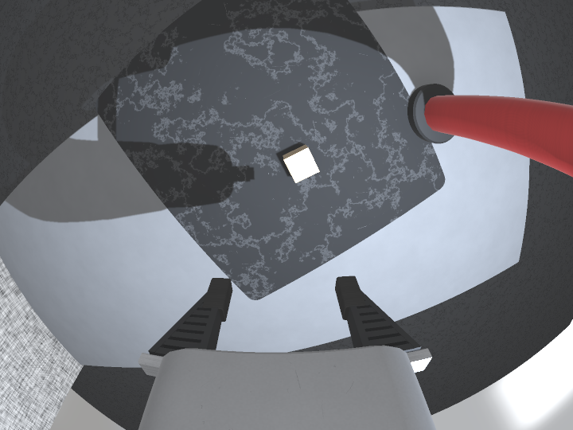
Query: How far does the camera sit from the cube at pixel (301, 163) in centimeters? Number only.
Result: 31.2
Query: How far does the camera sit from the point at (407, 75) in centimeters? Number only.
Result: 29.8
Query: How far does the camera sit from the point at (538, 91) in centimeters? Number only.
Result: 101.2
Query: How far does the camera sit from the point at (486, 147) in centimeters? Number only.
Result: 33.7
